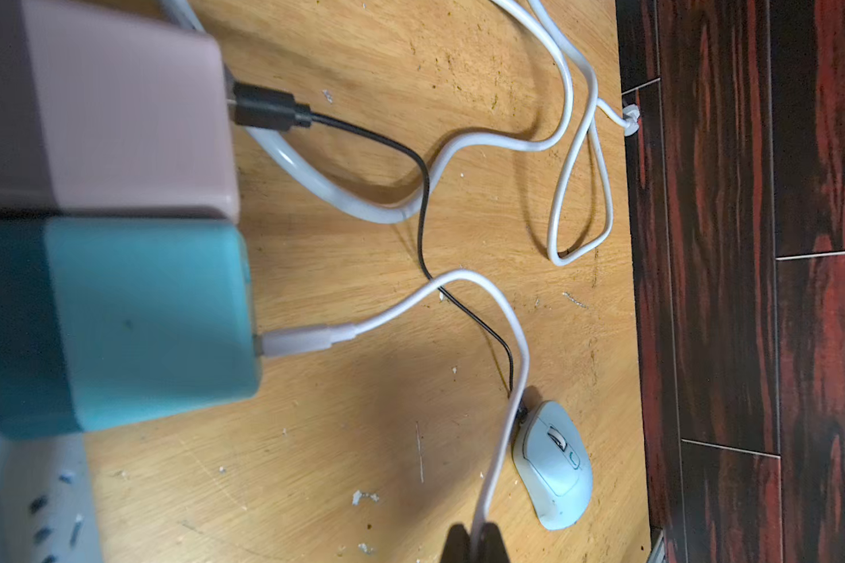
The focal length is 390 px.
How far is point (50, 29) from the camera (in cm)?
7.4
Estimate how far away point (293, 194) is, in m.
0.161
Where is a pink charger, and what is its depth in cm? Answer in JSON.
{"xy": [82, 92], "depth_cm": 7.7}
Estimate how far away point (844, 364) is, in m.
0.420
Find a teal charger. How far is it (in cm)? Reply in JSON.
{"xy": [109, 307], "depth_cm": 7.8}
